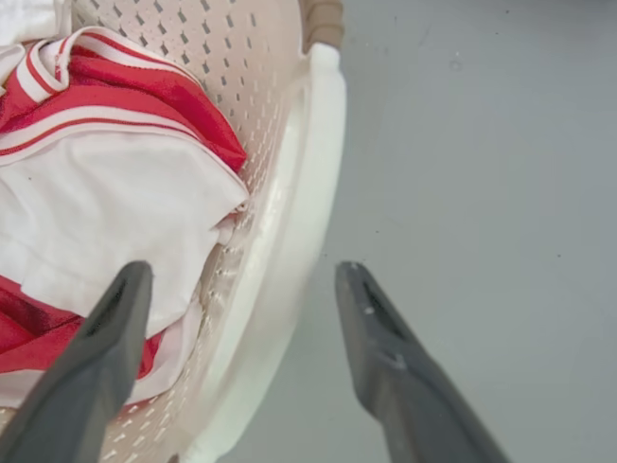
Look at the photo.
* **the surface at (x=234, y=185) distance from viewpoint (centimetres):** 23.4
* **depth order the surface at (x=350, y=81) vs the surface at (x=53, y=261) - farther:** surface at (x=350, y=81)
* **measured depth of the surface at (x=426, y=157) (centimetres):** 30.4
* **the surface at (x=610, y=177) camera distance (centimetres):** 32.0
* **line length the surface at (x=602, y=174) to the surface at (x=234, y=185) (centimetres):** 23.6
